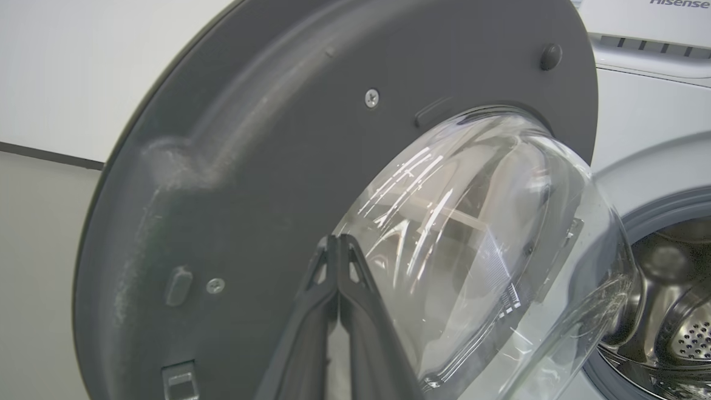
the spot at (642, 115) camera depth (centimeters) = 32.1
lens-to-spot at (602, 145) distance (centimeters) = 34.6
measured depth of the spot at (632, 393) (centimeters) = 37.5
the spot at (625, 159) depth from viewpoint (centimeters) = 34.2
